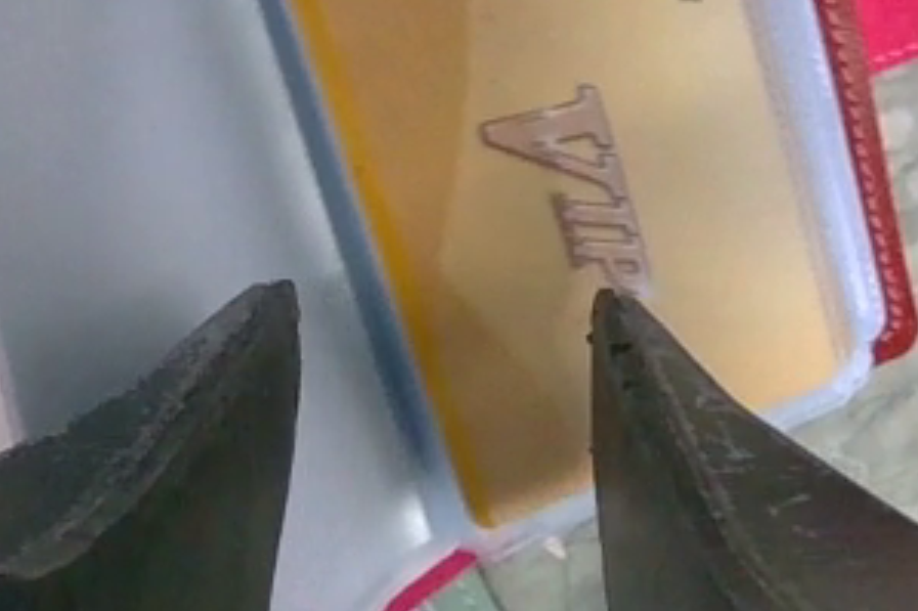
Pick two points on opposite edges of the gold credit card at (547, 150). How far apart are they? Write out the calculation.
Physical size ≈ 5.4 cm
Opposite edges: (363, 210), (763, 80)
Size in pixels = √((763 − 363)² + (210 − 80)²) = 421 px
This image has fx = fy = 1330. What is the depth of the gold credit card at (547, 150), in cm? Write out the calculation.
Depth = focal length × physical size ÷ size in pixels = 1330 × 5.4 ÷ 421 = 17.1 cm
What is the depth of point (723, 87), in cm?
16.9
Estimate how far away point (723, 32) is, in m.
0.168
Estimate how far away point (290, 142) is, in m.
0.159
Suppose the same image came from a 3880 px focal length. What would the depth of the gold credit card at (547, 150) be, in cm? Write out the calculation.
Depth = focal length × physical size ÷ size in pixels = 3880 × 5.4 ÷ 421 = 49.8 cm
